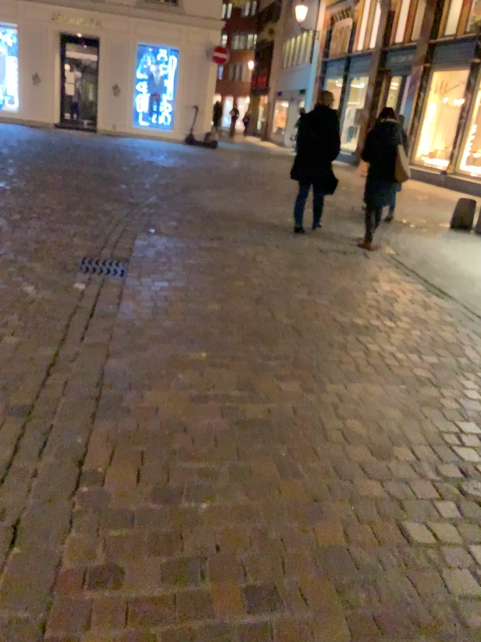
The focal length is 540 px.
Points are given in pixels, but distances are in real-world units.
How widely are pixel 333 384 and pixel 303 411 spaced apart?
1.21 ft

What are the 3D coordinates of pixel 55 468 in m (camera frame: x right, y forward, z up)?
(-0.69, 2.00, -0.58)

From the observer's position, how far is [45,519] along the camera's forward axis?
1761 millimetres

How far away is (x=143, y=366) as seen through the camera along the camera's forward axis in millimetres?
2828

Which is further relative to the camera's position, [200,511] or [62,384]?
[62,384]

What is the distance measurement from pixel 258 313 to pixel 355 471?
172 centimetres

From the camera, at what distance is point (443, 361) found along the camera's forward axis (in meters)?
3.34

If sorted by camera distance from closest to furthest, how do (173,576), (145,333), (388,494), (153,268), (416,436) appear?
(173,576) → (388,494) → (416,436) → (145,333) → (153,268)

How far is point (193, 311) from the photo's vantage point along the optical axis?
3637 millimetres

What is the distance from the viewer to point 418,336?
3.70 metres

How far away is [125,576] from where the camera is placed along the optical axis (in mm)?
1579

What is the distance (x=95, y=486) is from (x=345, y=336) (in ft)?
6.73

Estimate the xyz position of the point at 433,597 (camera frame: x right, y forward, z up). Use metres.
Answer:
(0.58, 1.61, -0.85)

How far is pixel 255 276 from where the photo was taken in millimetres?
4516

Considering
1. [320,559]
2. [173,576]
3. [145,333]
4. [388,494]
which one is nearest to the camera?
[173,576]

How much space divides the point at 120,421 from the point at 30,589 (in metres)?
0.88

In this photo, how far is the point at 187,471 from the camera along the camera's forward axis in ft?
6.74

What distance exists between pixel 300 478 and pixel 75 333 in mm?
1673

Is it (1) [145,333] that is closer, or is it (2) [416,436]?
(2) [416,436]

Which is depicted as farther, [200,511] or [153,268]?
[153,268]

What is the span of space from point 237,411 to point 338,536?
0.84 metres

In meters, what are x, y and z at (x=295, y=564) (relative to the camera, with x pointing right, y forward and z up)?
(0.17, 1.67, -0.78)

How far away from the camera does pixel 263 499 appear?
1942 millimetres
